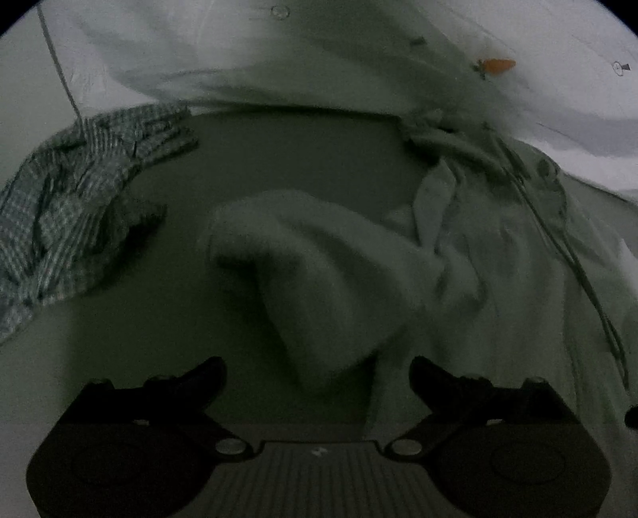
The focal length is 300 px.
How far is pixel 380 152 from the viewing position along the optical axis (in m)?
0.341

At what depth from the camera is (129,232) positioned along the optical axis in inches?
8.65

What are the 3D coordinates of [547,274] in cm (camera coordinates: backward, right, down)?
(-21.0, 21.5, -0.9)

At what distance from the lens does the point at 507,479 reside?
40mm

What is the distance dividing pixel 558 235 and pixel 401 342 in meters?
0.254

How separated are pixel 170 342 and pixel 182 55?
45.4 centimetres

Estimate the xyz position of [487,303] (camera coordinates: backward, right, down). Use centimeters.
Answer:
(-18.9, 12.7, 1.4)

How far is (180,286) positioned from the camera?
222 mm

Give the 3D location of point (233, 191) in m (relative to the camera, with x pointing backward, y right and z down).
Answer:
(-0.292, -0.084, -0.097)

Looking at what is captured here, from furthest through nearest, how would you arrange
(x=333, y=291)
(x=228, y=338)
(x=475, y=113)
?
(x=475, y=113) > (x=228, y=338) > (x=333, y=291)

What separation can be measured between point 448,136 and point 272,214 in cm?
25.9

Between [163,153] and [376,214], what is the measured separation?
0.300 meters

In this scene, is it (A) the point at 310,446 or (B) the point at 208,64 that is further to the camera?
(B) the point at 208,64

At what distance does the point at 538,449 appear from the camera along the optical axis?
4.6cm

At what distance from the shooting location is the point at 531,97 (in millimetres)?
293

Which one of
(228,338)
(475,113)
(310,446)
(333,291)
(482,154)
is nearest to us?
(310,446)

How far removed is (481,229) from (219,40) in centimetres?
44.9

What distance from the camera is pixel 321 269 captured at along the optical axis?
159mm

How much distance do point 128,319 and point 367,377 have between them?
0.186m

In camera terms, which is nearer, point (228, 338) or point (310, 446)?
point (310, 446)

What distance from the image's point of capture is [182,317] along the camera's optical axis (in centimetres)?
20.6

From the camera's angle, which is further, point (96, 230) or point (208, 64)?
point (208, 64)

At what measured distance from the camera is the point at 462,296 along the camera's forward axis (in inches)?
7.28
